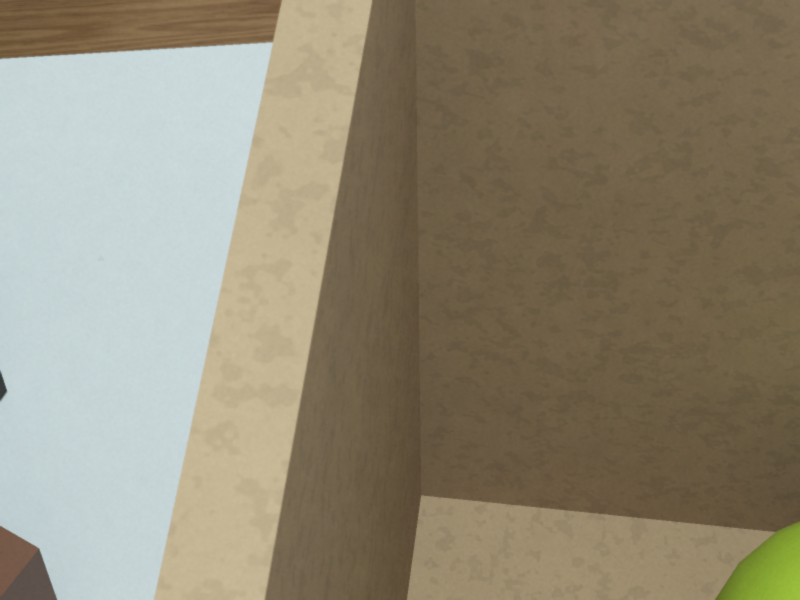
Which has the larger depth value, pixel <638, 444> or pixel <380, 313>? It's pixel <638, 444>.
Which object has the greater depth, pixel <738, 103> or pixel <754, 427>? Pixel <754, 427> is the farther one.
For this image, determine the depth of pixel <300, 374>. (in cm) 23.5 cm, roughly.
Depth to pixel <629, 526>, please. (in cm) Pixel <629, 526> sits about 46.7 cm away.
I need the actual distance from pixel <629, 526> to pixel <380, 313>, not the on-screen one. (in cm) Around 16.2 cm.
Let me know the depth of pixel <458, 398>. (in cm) About 43.5 cm from the camera.
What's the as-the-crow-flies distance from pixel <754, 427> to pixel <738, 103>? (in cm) approx 10.6 cm
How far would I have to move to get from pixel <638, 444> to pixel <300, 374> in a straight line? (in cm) 21.7 cm
